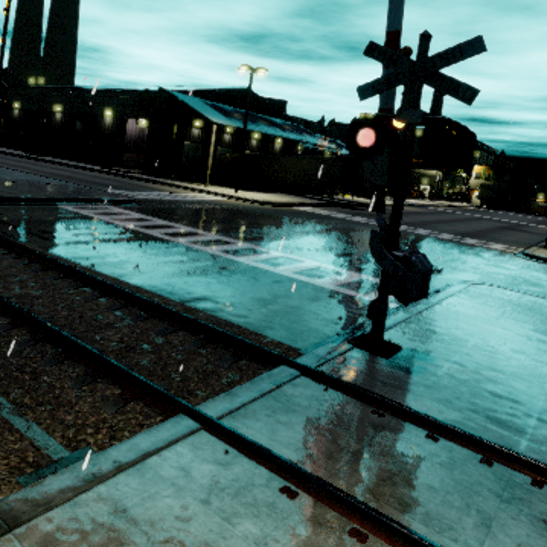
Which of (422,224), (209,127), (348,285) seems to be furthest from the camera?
(209,127)

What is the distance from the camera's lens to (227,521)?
4.18 meters

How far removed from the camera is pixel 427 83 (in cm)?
752

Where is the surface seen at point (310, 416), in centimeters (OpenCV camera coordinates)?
(37, 157, 603)

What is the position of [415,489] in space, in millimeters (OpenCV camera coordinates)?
(1256, 1926, 5117)

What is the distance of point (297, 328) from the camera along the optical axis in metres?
9.79

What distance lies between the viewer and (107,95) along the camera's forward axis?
149 ft

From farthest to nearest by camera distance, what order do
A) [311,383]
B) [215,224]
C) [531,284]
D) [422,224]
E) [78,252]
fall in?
[422,224]
[215,224]
[531,284]
[78,252]
[311,383]

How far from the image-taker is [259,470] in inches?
193

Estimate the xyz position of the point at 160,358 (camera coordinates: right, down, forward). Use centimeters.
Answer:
(-162, 115, 701)

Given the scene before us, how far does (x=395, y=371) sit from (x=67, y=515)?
17.1ft

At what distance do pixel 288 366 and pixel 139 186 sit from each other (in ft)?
97.4

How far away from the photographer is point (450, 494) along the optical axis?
517 centimetres

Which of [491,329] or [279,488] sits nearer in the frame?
[279,488]

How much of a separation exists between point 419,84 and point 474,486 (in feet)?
18.0

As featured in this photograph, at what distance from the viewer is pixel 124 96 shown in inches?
1742

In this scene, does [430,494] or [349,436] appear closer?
[430,494]

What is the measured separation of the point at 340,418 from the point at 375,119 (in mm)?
4595

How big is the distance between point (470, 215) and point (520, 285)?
1729 inches

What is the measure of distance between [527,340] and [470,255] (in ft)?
47.3

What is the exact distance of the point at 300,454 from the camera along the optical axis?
527cm

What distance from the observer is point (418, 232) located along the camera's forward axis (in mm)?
31331

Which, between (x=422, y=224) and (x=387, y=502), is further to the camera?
(x=422, y=224)
